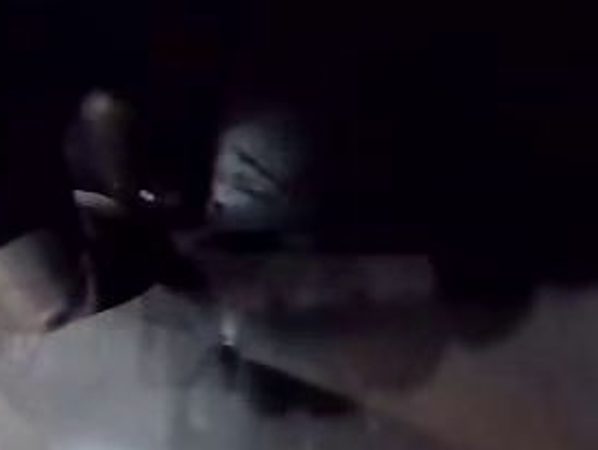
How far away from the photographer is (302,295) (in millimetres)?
107

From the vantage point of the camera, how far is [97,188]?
105 mm

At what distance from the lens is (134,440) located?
115 millimetres

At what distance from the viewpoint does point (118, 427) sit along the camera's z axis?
0.395ft

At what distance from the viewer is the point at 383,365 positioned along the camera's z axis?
92 mm

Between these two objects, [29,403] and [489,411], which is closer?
[489,411]

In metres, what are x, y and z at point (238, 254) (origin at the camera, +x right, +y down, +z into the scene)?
(-0.011, 0.005, 0.120)

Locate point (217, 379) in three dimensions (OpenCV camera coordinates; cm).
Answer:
(-1.3, 2.5, 10.8)

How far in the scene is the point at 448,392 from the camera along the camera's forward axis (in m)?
0.086

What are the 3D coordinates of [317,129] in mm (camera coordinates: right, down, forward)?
(3, -15, 107)

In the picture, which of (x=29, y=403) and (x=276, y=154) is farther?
(x=29, y=403)

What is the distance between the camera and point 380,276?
0.331 ft

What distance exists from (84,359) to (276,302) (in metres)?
0.057

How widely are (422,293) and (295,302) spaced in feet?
0.070

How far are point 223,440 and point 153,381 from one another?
0.080ft

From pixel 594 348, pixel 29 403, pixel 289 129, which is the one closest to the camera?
pixel 594 348

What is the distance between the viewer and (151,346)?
4.95 inches

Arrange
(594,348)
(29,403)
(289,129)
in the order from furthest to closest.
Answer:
(29,403) > (289,129) > (594,348)

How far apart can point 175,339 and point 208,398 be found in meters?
0.018

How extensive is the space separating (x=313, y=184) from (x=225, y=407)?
0.123 ft

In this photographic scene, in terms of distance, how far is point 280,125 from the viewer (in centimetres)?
10.9

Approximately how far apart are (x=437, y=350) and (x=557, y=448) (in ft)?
0.060
